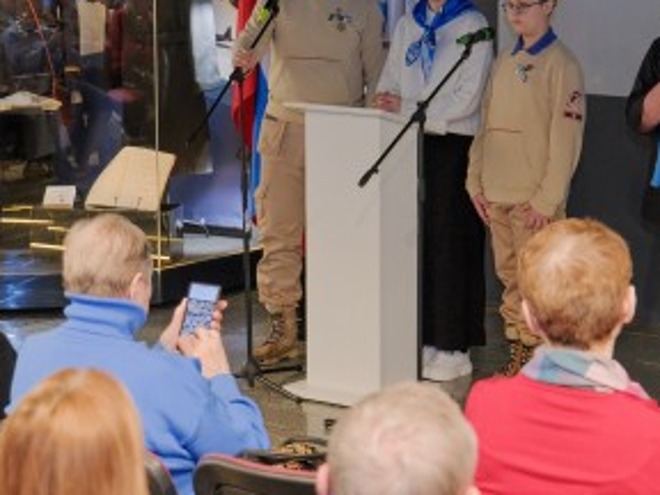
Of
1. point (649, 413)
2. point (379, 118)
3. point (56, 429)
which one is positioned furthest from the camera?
point (379, 118)

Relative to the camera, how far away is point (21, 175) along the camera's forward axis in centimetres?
852

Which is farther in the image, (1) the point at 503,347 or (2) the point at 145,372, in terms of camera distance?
(1) the point at 503,347

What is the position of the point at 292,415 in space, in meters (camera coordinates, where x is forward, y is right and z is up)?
(6.76, -0.13, -0.57)

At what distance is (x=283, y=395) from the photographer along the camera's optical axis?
704cm

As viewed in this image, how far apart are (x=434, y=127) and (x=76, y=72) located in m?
2.00

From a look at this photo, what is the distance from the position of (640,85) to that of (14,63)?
3.04 meters

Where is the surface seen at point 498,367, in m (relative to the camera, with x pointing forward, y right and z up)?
(7.44, 0.63, -0.45)

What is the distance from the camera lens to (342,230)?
675 cm

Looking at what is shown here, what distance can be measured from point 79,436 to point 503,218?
4.49 metres

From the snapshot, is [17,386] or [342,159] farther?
[342,159]

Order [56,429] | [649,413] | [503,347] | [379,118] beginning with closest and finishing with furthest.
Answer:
[56,429]
[649,413]
[379,118]
[503,347]

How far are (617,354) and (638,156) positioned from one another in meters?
0.94

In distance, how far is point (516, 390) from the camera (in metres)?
3.37

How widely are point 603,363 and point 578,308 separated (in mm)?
117

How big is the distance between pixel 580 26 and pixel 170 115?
5.98ft

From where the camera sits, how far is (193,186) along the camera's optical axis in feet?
29.4

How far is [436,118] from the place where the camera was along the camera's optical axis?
7.11m

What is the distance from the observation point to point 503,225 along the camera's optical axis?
7.04m

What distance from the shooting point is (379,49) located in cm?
747

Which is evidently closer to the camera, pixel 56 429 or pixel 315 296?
pixel 56 429

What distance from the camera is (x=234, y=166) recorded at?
30.0 feet

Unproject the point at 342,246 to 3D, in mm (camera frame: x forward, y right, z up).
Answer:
(6752, 43, 4)
